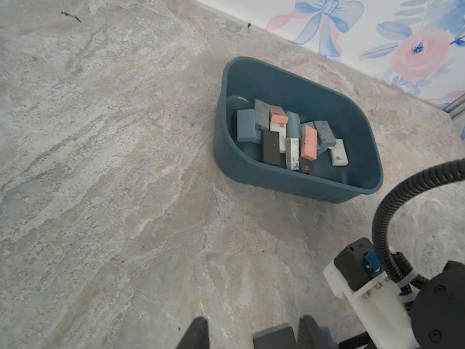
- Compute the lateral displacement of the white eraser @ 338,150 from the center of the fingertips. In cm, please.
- Right: 13.6 cm.
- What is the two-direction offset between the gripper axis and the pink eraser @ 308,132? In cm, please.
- Right: 7.7 cm, down: 4.6 cm.
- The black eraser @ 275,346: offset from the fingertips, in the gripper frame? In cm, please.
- Right: 2.0 cm, down: 18.3 cm, forward: 10.9 cm.
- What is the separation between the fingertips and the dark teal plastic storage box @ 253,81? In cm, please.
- 34.8 cm.
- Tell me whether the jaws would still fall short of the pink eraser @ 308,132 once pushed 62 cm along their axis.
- No.
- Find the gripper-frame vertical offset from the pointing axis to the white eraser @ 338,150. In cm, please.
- Down: 8.8 cm.
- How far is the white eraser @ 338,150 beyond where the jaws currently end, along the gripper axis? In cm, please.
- 35.3 cm.
